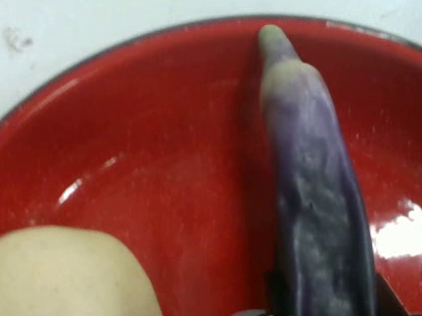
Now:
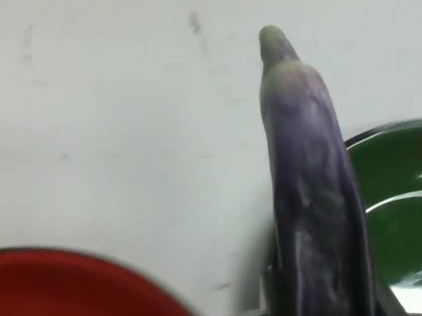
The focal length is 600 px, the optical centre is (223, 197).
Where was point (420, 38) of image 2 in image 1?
out of view
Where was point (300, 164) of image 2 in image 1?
moved
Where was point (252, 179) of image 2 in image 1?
out of view
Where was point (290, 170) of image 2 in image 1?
moved
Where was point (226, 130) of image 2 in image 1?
out of view
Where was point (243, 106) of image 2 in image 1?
out of view
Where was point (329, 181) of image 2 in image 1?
moved
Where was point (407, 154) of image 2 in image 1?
out of view
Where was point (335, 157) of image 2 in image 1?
moved
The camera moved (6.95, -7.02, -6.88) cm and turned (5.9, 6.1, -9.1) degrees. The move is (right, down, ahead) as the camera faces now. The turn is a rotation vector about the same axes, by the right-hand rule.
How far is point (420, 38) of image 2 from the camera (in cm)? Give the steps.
Match in image 1: out of view, so can't triangulate
Estimated depth ≈ 43.6 cm
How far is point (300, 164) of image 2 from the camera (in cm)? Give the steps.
Match in image 1: it moved, so can't triangulate
Estimated depth ≈ 16.5 cm
